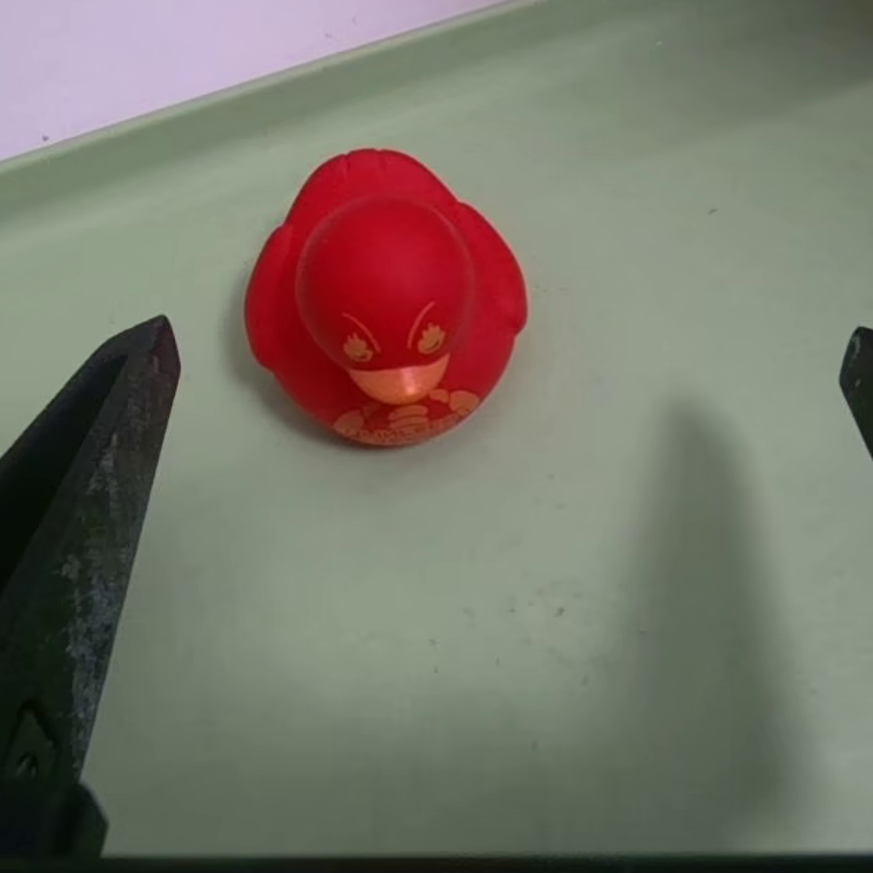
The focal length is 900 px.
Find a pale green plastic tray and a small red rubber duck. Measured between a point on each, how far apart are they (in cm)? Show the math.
Pale green plastic tray: pixel (553, 631), depth: about 14.2 cm
Small red rubber duck: pixel (387, 287), depth: about 12.7 cm
Offset in the image plane: about 5.9 cm
Depth offset = 14.2 - 12.7 = 1.5 cm
Distance = sqrt(offset in the image plane^2 + depth offset^2) = sqrt(5.9^2 + 1.5^2) = 6.1 cm
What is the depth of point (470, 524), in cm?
15.0
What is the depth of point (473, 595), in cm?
14.5
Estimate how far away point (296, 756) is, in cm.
13.4
